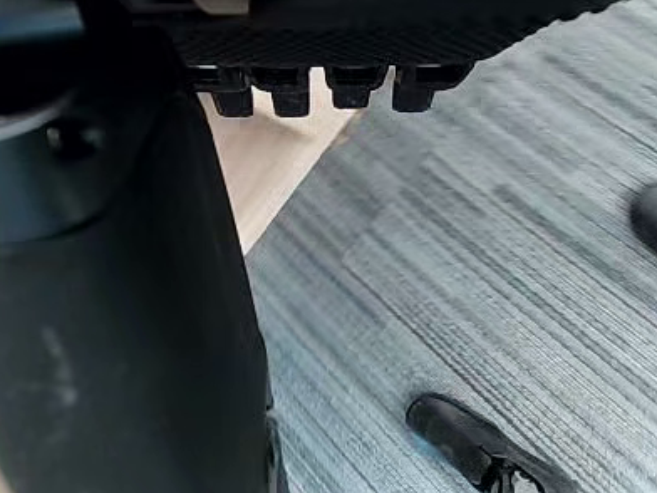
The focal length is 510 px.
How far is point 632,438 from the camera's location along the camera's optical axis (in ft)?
1.766

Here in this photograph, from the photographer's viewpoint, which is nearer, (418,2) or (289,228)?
(418,2)

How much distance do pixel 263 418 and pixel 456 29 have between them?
0.058 m

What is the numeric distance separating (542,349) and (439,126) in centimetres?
29.0

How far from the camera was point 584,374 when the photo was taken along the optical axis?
55.7cm

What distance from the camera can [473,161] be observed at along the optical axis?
0.614 m

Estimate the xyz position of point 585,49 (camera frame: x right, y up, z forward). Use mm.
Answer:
(295, 226, 572)

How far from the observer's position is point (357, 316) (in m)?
0.661

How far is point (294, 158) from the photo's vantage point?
0.665 meters

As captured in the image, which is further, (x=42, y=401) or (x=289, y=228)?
(x=289, y=228)

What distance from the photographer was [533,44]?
1.950 feet

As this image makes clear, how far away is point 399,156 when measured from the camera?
0.651m

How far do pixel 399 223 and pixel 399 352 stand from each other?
0.161 meters

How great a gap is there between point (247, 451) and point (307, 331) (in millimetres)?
629

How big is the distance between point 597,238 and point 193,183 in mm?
593

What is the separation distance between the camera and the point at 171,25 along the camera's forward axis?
5.3cm

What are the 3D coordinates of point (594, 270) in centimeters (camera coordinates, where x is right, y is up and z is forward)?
(29.0, -2.6, 55.8)

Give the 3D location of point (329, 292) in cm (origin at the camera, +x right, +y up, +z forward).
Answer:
(0.1, -6.0, 68.0)

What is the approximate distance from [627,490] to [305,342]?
15.44 inches

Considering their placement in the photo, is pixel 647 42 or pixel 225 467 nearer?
pixel 225 467

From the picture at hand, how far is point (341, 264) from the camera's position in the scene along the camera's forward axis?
26.63 inches
